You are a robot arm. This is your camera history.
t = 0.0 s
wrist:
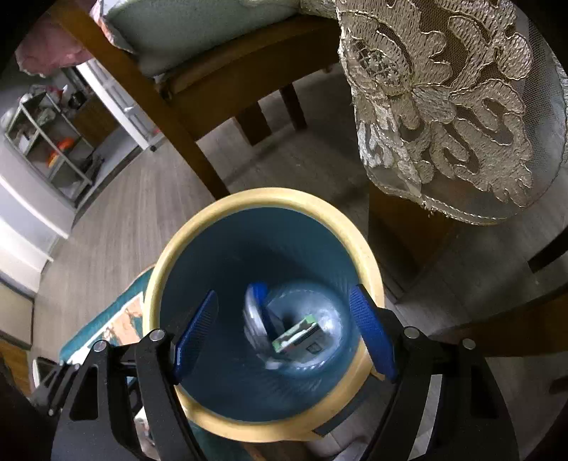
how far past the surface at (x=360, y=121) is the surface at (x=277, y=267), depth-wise approx. 21.9 cm
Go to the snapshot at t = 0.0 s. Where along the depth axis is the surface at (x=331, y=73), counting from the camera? approx. 92.7 cm
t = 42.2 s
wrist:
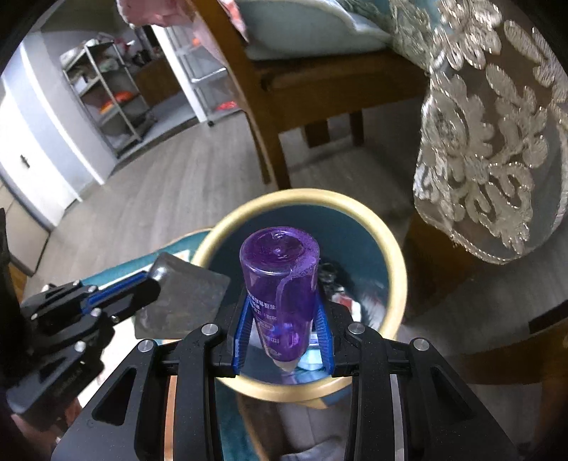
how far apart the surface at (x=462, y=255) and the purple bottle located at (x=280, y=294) approx. 18.7 cm
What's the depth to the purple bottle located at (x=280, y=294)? approx. 8.2 cm
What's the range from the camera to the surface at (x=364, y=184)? approx. 62.6 cm
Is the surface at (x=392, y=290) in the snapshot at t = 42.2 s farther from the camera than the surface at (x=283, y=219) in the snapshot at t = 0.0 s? no
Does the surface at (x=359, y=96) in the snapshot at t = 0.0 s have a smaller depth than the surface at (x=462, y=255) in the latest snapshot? yes
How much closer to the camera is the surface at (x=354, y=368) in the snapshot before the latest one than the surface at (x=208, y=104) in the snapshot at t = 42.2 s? 110.9 cm
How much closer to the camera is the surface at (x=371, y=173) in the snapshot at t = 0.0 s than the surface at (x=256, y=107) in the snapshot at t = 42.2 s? 6.8 cm
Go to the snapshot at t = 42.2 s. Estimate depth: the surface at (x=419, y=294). approx. 29.1 cm
